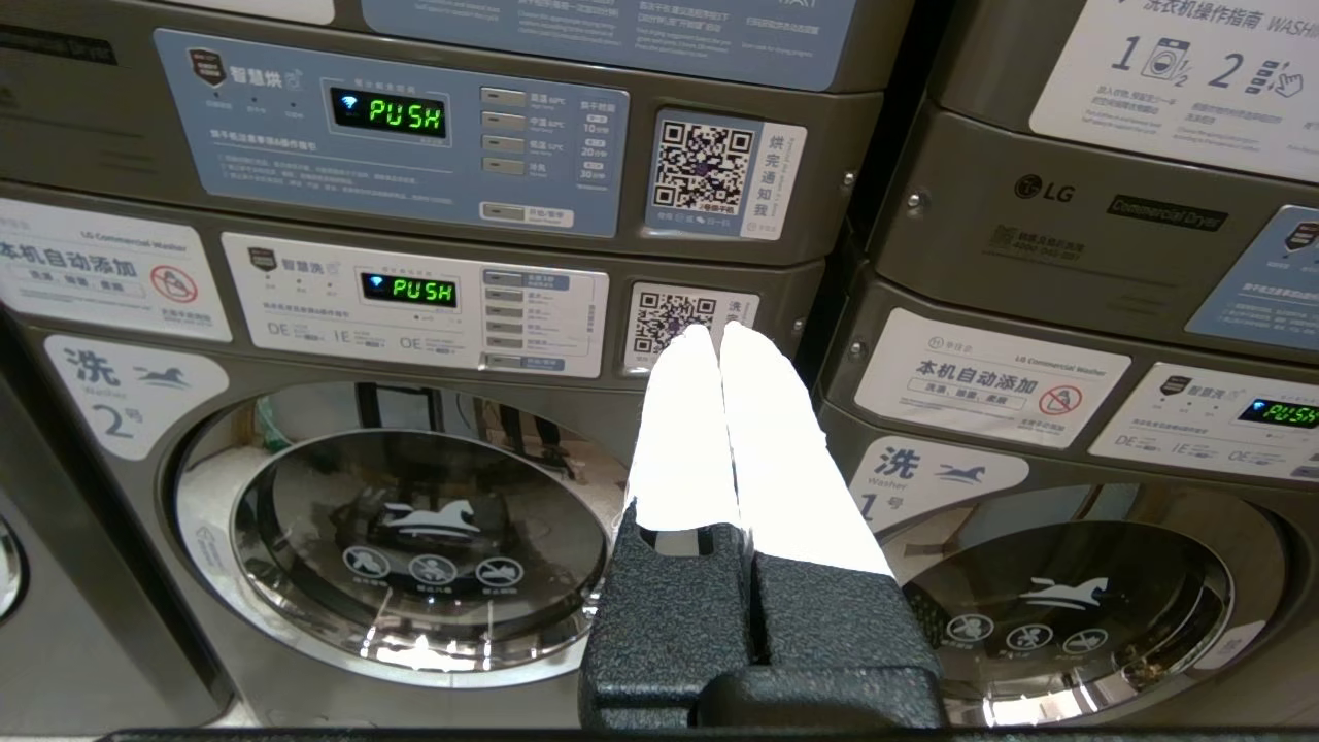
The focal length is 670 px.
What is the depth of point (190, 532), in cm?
71.2
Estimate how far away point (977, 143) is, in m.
0.439
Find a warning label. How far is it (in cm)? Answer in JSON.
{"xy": [969, 379], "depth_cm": 55.4}
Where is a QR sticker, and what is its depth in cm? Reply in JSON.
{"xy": [703, 163], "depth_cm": 45.4}
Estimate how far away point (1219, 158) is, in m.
0.423
